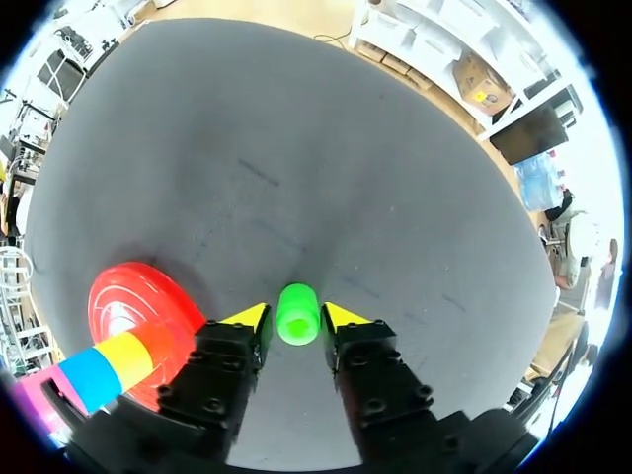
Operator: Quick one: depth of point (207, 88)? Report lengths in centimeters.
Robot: 16.2 centimeters
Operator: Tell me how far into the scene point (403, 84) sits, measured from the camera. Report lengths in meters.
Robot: 0.164 meters
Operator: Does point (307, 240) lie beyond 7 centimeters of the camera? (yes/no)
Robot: yes
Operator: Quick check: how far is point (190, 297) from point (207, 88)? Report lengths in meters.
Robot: 0.203 meters
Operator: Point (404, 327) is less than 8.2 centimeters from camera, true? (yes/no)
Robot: no
